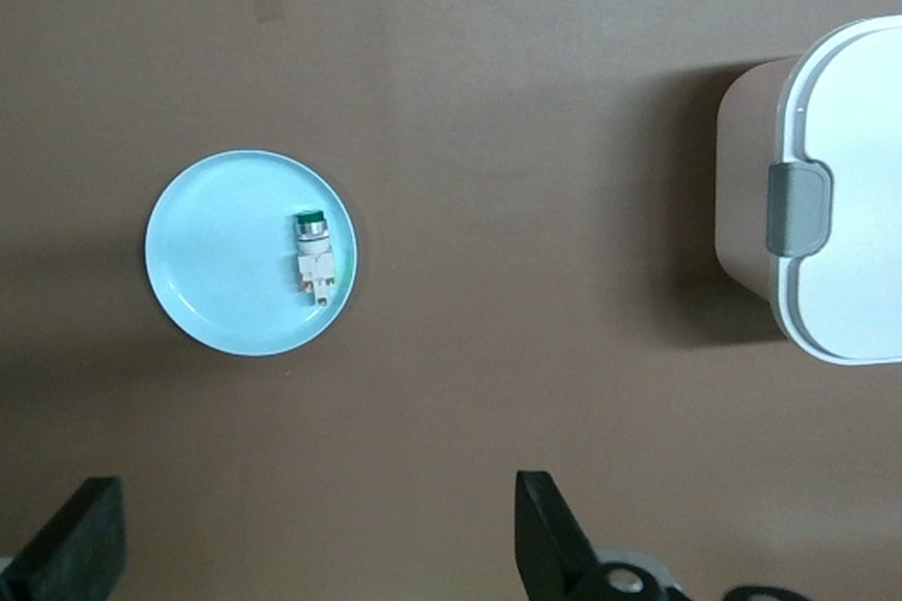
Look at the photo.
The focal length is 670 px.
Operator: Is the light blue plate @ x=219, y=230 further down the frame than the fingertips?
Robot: No.
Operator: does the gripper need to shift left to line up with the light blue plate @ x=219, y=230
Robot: yes
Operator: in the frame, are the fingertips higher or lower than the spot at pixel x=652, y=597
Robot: Higher.
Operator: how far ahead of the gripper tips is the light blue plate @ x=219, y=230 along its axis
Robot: Roughly 43.1 centimeters.
